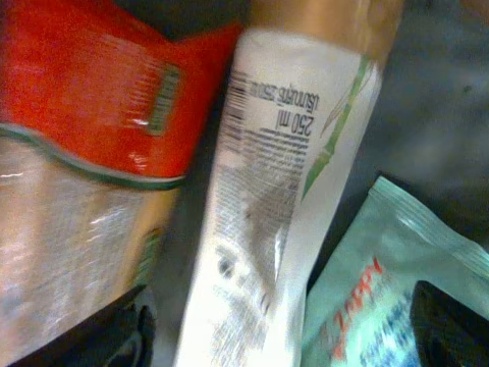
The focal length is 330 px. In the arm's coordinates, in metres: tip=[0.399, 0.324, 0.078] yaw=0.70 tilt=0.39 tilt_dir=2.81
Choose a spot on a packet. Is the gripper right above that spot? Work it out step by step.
Packet: at (104, 92)
Going straight down, the gripper lands at: (290, 283)
Gap right in the image ≈ -0.061 m
Gap up in the image ≈ 0.062 m
Image right, in the arm's axes = (cos(yaw), sin(yaw)) = (cos(0.70), sin(0.70)) = (0.765, 0.644)
Image up, in the arm's axes = (-sin(yaw), cos(yaw)) = (-0.644, 0.765)
Move = gap right * image right + gap up * image up = -0.061 * (0.765, 0.644) + 0.062 * (-0.644, 0.765) = (-0.087, 0.008) m
New position = tip + move = (0.399, 0.324) + (-0.087, 0.008) = (0.312, 0.332) m
Length of the move = sqrt((-0.087)^2 + 0.008^2) = 0.087 m
Lined up (within 0.02 m)? 0.087 >= 0.02, so no
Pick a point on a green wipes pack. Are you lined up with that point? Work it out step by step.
Green wipes pack: at (400, 249)
Going straight down, the gripper lands at: (290, 283)
Gap right in the image ≈ 0.037 m
Gap up in the image ≈ 0.005 m
Image right, in the arm's axes = (cos(yaw), sin(yaw)) = (cos(0.70), sin(0.70)) = (0.765, 0.644)
Image up, in the arm's axes = (-sin(yaw), cos(yaw)) = (-0.644, 0.765)
Move = gap right * image right + gap up * image up = 0.037 * (0.765, 0.644) + 0.005 * (-0.644, 0.765) = (0.025, 0.028) m
New position = tip + move = (0.399, 0.324) + (0.025, 0.028) = (0.424, 0.352) m
Length of the move = sqrt(0.025^2 + 0.028^2) = 0.038 m
Lined up (within 0.02 m)? 0.038 >= 0.02, so no
